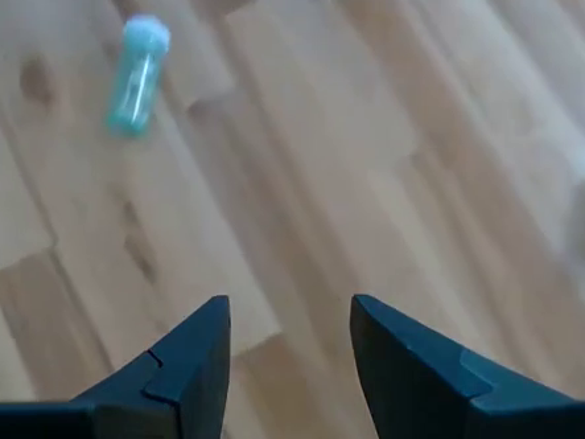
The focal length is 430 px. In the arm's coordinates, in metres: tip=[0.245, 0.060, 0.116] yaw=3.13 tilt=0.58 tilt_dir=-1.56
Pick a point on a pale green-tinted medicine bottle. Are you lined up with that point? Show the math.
Pale green-tinted medicine bottle: at (147, 37)
Spot straight below the gripper: (279, 323)
Error right in the picture ≈ -0.077 m
Error up in the picture ≈ 0.161 m
Picture right, in the arm's axes = (cos(yaw), sin(yaw)) = (cos(3.13), sin(3.13)) = (-1.000, 0.012)
Picture up, in the arm's axes = (-sin(yaw), cos(yaw)) = (-0.012, -1.000)
Move = error right · picture right + error up · picture up = -0.077 · (-1.000, 0.012) + 0.161 · (-0.012, -1.000) = (0.075, -0.162) m
New position = tip + move = (0.245, 0.060) + (0.075, -0.162) = (0.320, -0.102) m
Length of the move = √(0.075² + (-0.162)²) = 0.179 m
Lined up (within 0.02 m)? 0.179 ≥ 0.02, so no
